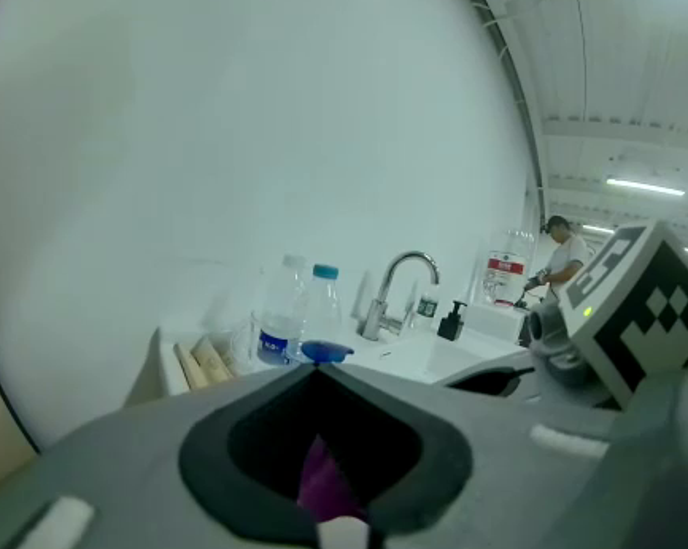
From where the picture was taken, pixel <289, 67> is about 364 mm away.
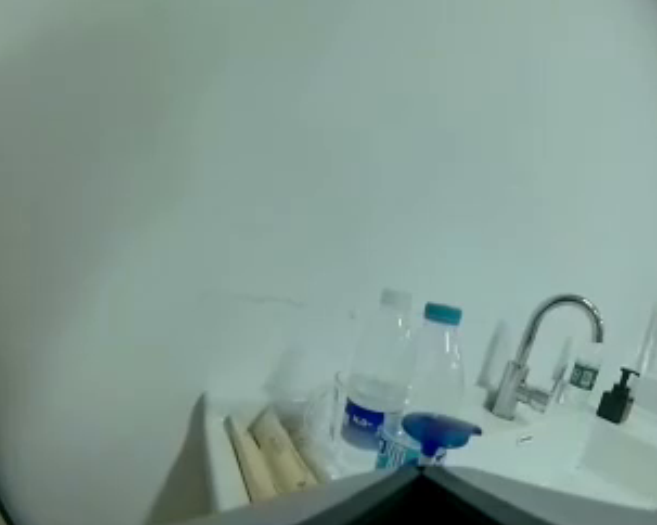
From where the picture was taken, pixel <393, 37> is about 424 mm away.
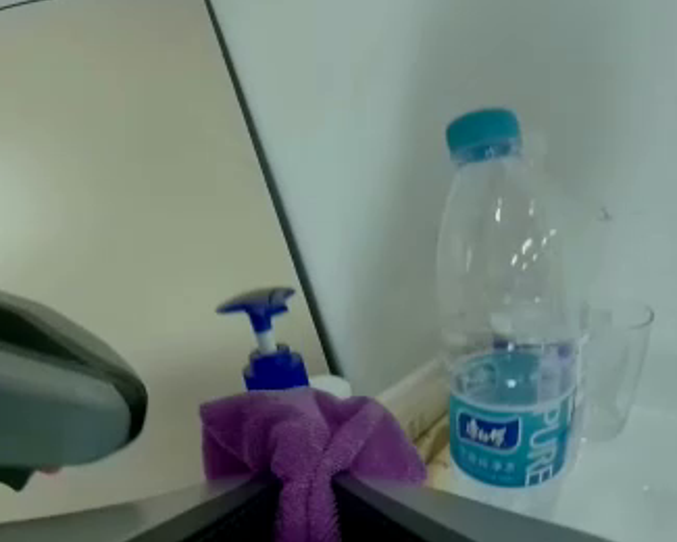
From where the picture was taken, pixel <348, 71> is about 439 mm away.
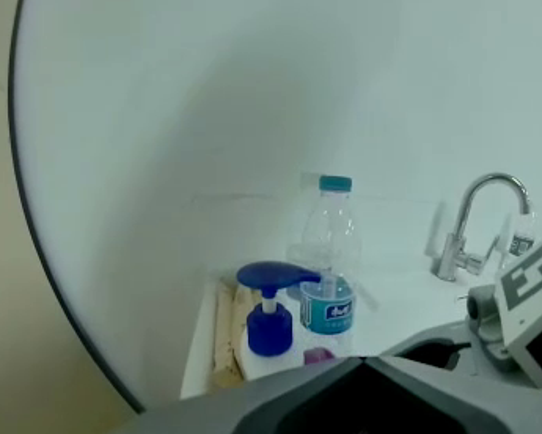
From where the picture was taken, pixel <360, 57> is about 375 mm away.
